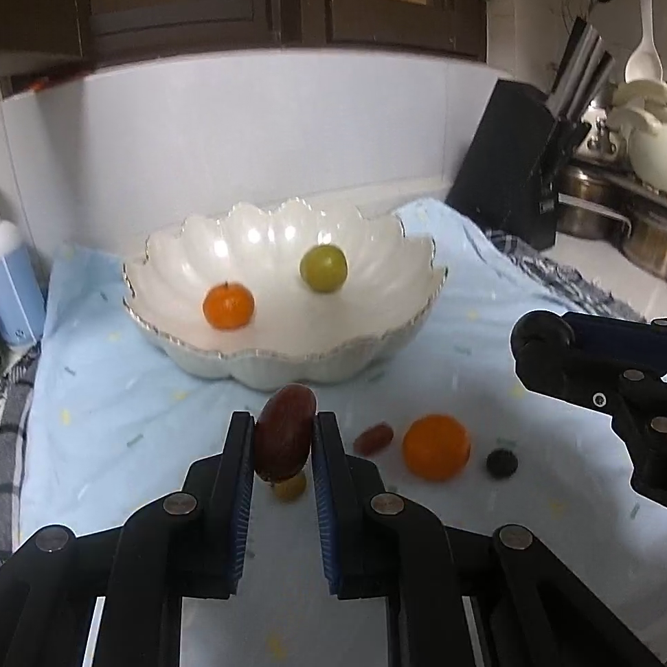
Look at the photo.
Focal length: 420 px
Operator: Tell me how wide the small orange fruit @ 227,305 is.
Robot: Looks like 4.8 cm.
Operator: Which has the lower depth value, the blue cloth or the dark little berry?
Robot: It's the dark little berry.
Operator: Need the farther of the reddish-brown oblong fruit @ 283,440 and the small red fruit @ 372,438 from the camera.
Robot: Looks like the small red fruit.
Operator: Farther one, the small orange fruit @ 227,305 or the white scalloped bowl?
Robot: The small orange fruit is further away.
